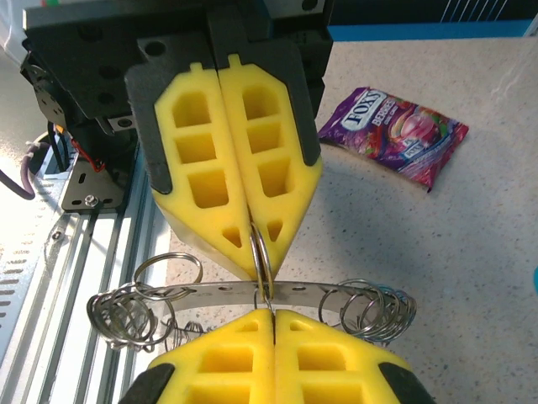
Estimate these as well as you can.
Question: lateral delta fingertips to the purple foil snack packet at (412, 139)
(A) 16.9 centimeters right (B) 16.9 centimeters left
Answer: (A)

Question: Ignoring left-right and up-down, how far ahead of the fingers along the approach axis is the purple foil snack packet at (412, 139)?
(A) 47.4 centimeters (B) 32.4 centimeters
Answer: (B)

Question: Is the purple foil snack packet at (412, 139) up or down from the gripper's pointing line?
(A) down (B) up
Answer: (A)

